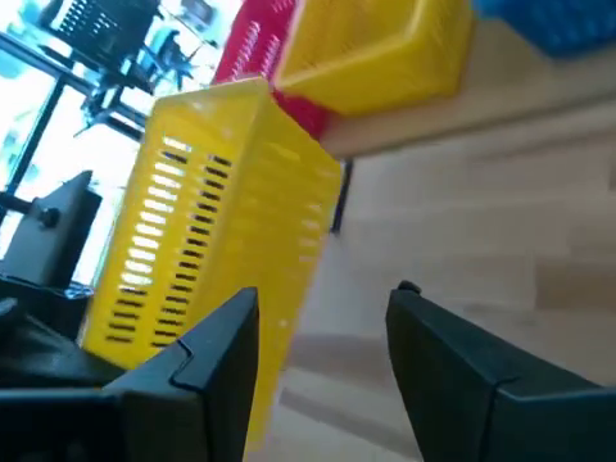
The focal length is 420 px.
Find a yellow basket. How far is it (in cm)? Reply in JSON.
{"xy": [374, 58], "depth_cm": 22.0}
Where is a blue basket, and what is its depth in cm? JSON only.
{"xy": [567, 26], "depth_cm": 18.8}
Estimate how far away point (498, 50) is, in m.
0.246
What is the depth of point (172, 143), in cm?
23.9
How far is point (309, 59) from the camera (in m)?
0.301
